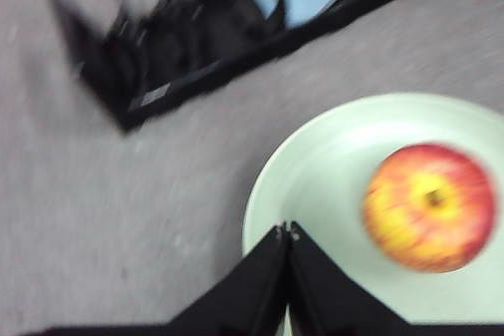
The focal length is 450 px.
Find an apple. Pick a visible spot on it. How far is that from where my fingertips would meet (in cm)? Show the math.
Where the fingertips would meet: pixel (286, 237), depth ~ 13.3 cm
Apple: pixel (430, 200), depth ~ 23.6 cm
Ahead = object depth - fingertip depth = 23.6 - 13.3 = 10.3 cm
Right of the fingertips ~ 7.4 cm
Down from the fingertips ~ 0.2 cm
Distance = sqrt(ahead**2 + right**2 + down**2) = sqrt(10.3**2 + 7.4**2 + 0.2**2) = 12.7 cm
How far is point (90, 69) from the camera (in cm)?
34.8
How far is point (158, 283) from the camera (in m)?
0.306
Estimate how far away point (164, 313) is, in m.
0.293
